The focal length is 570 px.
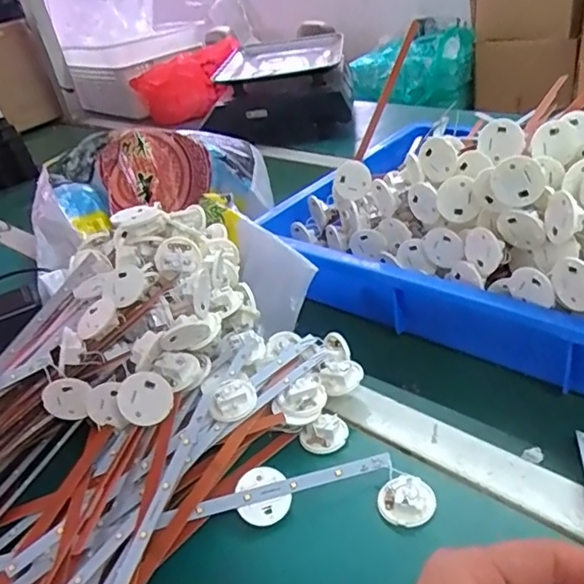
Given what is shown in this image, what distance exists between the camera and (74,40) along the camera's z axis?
172.3 centimetres

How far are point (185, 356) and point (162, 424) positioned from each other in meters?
0.059

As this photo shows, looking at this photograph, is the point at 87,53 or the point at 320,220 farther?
the point at 87,53

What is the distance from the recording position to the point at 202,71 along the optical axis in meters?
1.399

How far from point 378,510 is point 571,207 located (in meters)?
0.255

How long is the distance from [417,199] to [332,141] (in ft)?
2.218

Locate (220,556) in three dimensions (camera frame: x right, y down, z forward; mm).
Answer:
(-48, 179, 384)

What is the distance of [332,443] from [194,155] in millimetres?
446

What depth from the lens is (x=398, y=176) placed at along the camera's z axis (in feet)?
1.972

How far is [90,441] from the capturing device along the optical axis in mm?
438

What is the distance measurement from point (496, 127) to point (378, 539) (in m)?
0.345

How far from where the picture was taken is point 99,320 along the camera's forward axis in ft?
1.532

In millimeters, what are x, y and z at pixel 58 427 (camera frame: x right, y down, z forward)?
(-187, 110, 465)

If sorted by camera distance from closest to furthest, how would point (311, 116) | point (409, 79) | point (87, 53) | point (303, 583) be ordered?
point (303, 583) → point (311, 116) → point (87, 53) → point (409, 79)

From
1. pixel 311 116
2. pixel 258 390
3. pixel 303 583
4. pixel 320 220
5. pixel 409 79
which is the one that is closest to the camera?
pixel 303 583

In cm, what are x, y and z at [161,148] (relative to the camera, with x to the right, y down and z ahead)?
(-16.5, -18.2, 74.1)

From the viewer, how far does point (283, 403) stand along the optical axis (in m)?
0.453

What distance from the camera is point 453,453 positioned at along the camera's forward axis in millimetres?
426

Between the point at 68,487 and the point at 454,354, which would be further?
the point at 454,354

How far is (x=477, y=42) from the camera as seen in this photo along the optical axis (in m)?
2.185

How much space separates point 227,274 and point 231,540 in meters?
0.245

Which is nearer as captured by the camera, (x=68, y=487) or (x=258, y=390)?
(x=68, y=487)

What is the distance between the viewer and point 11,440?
451 millimetres
